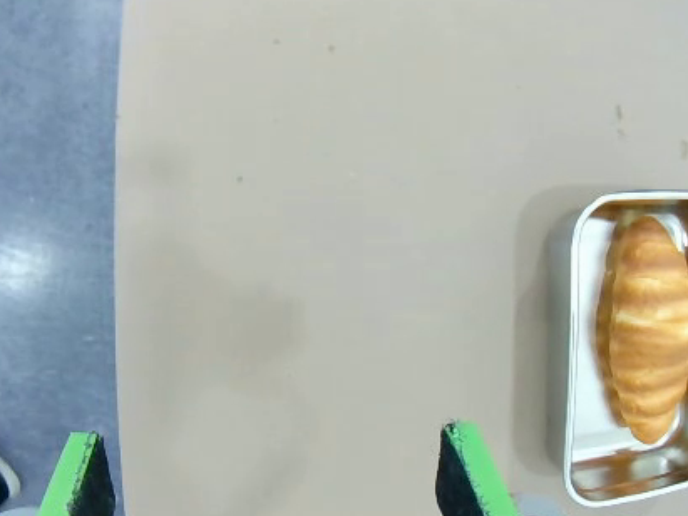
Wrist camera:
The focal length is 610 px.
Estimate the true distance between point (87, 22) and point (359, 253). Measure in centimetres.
Around 106.6 cm

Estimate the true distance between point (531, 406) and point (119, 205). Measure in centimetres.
Around 29.0 cm

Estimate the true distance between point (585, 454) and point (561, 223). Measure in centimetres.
Around 15.7 cm

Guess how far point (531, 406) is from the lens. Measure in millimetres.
Around 377 mm

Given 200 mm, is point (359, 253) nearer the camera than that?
No

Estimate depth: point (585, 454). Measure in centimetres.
Around 38.0 cm

